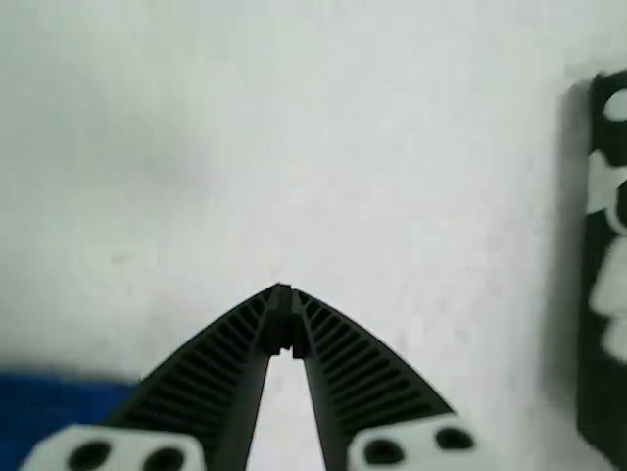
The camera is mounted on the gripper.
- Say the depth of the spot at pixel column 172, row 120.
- 0.176 m
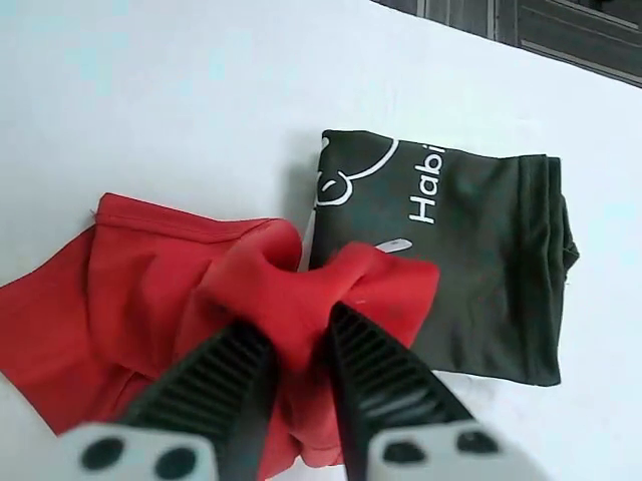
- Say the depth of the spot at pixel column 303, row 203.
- 0.323 m
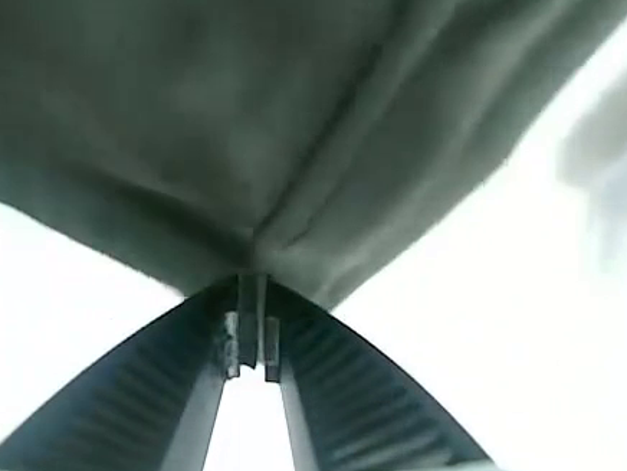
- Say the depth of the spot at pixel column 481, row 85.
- 0.126 m
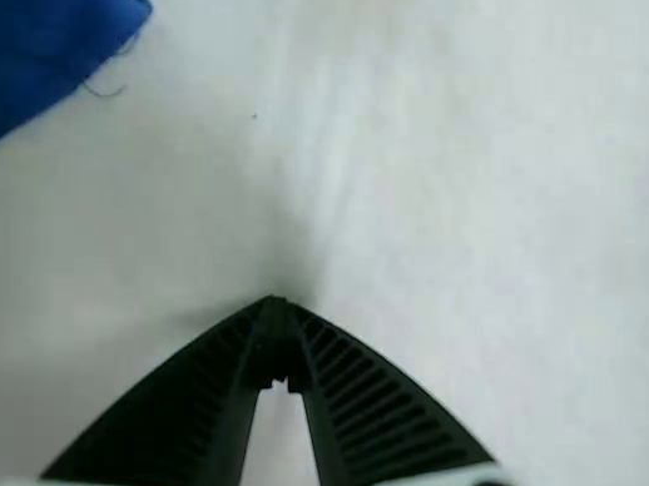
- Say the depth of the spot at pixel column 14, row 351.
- 0.127 m
